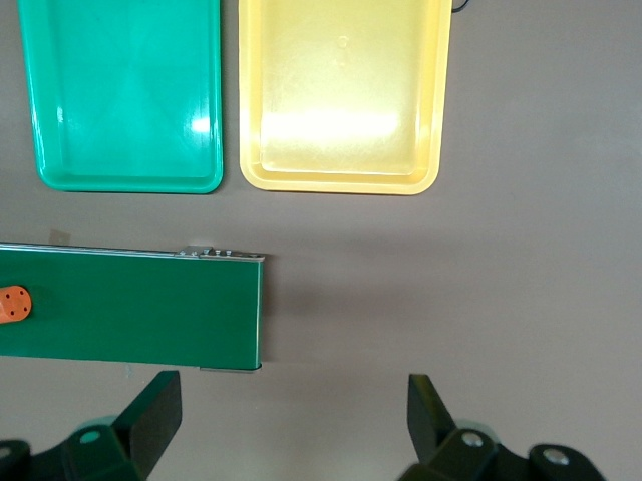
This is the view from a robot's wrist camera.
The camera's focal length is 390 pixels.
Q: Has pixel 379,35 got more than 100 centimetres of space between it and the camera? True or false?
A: false
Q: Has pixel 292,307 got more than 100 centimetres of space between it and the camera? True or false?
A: false
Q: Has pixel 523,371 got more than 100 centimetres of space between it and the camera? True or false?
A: false
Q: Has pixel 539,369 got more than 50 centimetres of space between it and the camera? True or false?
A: true
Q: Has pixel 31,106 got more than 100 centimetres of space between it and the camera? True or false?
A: false
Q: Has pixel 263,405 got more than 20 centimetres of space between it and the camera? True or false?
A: true
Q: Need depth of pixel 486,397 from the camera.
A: 59.9 centimetres
